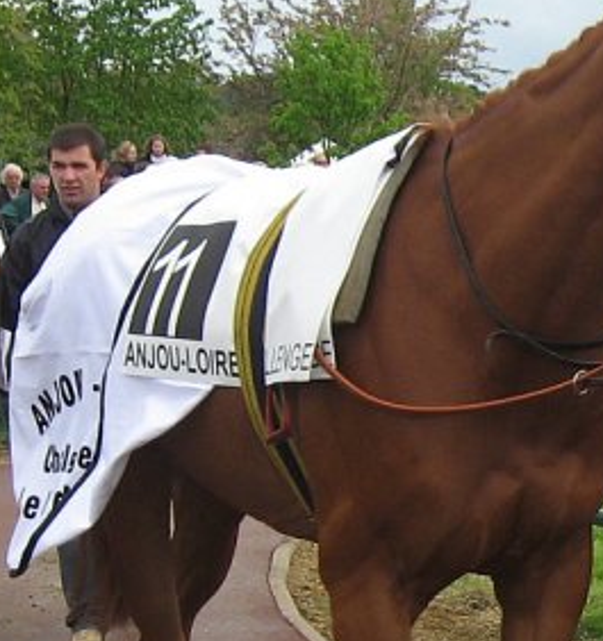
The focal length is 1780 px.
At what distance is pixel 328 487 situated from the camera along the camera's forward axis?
376 cm

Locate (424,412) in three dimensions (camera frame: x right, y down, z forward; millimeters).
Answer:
(244, 183, 3527)

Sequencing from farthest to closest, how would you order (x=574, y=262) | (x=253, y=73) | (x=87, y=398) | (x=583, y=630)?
(x=253, y=73), (x=583, y=630), (x=87, y=398), (x=574, y=262)

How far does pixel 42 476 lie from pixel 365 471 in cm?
146

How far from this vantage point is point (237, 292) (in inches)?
163

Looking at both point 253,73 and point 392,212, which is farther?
point 253,73

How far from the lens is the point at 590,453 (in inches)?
142

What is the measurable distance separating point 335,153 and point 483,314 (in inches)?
679

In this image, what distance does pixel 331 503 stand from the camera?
3.75m

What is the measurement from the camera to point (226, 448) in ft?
14.2

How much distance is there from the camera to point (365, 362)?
3677mm

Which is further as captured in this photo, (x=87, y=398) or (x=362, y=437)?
(x=87, y=398)

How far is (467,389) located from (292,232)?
0.70m

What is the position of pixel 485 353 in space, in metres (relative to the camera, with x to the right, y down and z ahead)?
(0.37, 0.06, 3.52)

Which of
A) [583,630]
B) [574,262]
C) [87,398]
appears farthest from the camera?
[583,630]

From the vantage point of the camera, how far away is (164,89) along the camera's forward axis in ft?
73.3

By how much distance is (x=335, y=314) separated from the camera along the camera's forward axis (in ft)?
12.1

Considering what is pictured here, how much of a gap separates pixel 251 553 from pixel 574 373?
622cm

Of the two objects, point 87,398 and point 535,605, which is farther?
point 87,398

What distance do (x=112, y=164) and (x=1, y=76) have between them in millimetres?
8264

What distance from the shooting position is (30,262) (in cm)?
727

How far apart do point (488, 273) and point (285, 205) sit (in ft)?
3.00

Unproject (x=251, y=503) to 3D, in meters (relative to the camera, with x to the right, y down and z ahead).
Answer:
(-0.12, 0.45, 4.38)
